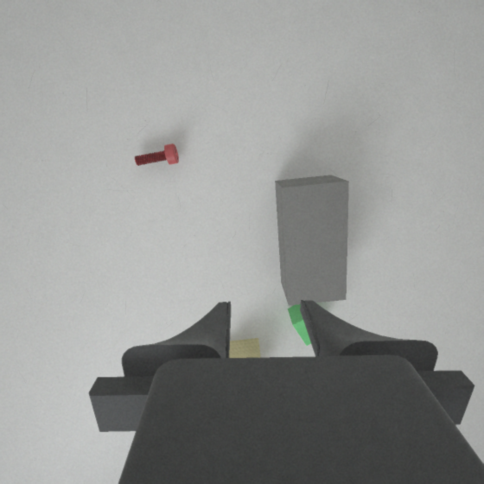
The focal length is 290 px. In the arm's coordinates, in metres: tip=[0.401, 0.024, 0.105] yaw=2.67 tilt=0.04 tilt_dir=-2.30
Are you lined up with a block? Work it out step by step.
Block: pixel (313, 238)
Where the gripper would land: (249, 219)
Gap right in the image ≈ 0.046 m
Gap up in the image ≈ -0.005 m
Image right, in the arm's axes = (cos(yaw), sin(yaw)) = (cos(2.67), sin(2.67)) = (-0.891, 0.454)
Image up, in the arm's axes = (-sin(yaw), cos(yaw)) = (-0.454, -0.891)
Move = gap right × image right + gap up × image up = 0.046 × (-0.891, 0.454) + (-0.005) × (-0.454, -0.891) = (-0.039, 0.025) m
Target = tip + move = (0.401, 0.024) + (-0.039, 0.025) = (0.362, 0.049) m
Distance to move = √((-0.039)² + 0.025²) = 0.046 m
Lined up (within 0.02 m)? 0.046 ≥ 0.02, so no
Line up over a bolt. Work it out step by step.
Bolt: pixel (159, 156)
Where the gripper would land: (249, 219)
Gap right in the image ≈ -0.070 m
Gap up in the image ≈ 0.055 m
Image right, in the arm's axes = (cos(yaw), sin(yaw)) = (cos(2.67), sin(2.67)) = (-0.891, 0.454)
Image up, in the arm's axes = (-sin(yaw), cos(yaw)) = (-0.454, -0.891)
Move = gap right × image right + gap up × image up = -0.070 × (-0.891, 0.454) + 0.055 × (-0.454, -0.891) = (0.037, -0.081) m
Target = tip + move = (0.401, 0.024) + (0.037, -0.081) = (0.438, -0.057) m
Distance to move = √(0.037² + (-0.081)²) = 0.089 m
Lined up already (within 0.02 m)? 0.089 ≥ 0.02, so no
